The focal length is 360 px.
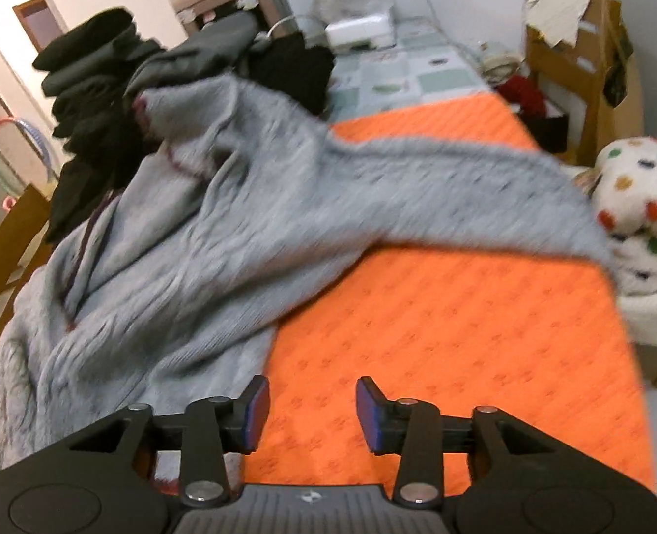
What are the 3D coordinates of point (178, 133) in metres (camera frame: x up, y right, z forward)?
(0.165, -0.180, 0.399)

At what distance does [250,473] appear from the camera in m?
0.21

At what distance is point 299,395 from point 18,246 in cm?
79.7

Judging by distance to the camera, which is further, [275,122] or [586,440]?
[275,122]

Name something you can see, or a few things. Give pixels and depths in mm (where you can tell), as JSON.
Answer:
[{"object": "grey knitted sweater", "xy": [166, 272]}, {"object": "orange-covered table", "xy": [495, 321], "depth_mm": 230}]

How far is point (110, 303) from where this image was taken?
36.3cm

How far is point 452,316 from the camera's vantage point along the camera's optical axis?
0.24 m

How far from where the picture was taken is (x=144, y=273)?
36.4 cm

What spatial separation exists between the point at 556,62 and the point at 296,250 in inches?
42.72

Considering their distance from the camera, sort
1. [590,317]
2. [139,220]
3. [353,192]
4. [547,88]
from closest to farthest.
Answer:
[590,317]
[353,192]
[139,220]
[547,88]

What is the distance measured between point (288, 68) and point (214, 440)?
1.607 ft

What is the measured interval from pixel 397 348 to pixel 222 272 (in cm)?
13.5

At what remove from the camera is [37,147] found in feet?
7.01

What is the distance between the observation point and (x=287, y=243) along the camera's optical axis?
27.0 cm

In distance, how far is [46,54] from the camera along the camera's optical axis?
46.6 cm

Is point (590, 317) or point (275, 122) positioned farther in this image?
point (275, 122)

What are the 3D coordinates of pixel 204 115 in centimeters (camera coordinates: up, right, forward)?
(18.2, -14.4, 38.9)

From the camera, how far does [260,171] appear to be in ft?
1.32
